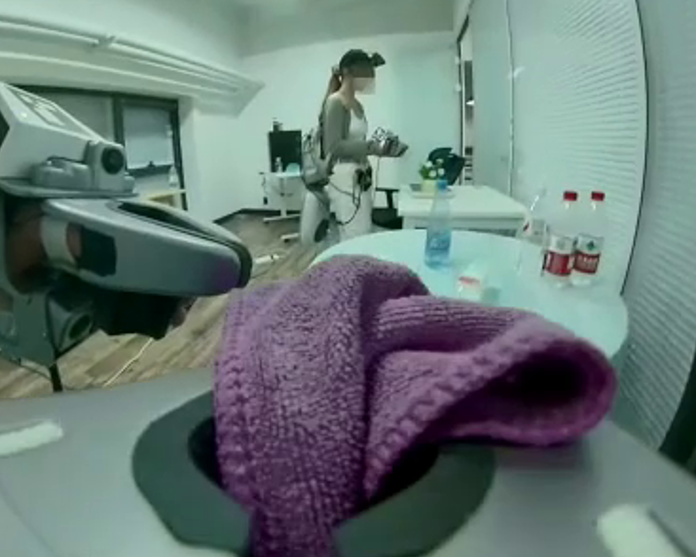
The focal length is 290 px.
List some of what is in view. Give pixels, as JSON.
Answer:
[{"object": "cloth", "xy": [370, 377]}]

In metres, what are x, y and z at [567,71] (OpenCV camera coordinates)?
(0.869, -0.728, 0.750)

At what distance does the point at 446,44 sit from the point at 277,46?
234.1cm

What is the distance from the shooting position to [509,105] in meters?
1.40

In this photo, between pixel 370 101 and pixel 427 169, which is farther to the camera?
pixel 370 101

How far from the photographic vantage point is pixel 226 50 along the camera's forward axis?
284.5cm

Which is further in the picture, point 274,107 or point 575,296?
point 274,107

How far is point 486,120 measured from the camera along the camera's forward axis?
190.1 centimetres

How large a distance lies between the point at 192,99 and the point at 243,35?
143.0cm

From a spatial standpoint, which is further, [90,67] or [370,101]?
[370,101]

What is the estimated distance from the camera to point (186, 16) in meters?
2.08

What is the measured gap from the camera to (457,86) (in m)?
2.84

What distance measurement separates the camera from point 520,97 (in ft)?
4.04

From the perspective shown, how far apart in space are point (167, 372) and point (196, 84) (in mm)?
3330

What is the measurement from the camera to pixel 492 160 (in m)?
1.85

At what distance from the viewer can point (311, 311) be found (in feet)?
0.27

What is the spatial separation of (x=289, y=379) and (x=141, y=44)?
2.97m

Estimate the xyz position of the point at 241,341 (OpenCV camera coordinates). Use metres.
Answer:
(-0.028, 0.018, 0.075)
